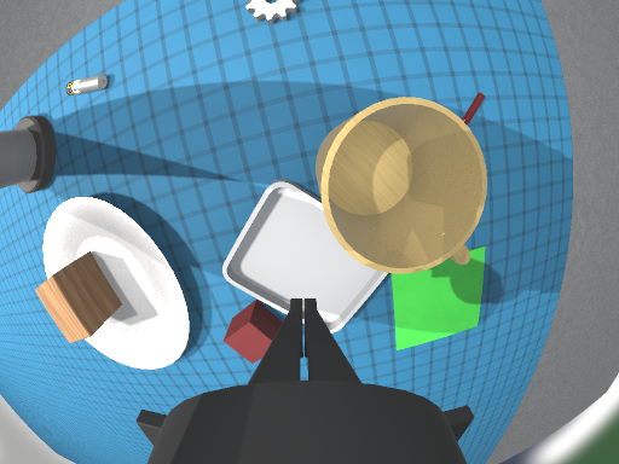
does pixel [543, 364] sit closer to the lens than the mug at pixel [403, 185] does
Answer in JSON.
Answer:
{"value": false}
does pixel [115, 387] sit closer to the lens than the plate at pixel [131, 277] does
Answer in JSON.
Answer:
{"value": false}
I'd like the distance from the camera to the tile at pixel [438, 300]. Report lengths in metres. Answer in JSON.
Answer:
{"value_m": 0.246}
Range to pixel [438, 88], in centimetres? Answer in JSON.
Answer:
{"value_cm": 18.6}
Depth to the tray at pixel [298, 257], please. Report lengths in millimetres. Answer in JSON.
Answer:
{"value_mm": 229}
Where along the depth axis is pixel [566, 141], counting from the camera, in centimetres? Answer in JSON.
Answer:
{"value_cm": 19.3}
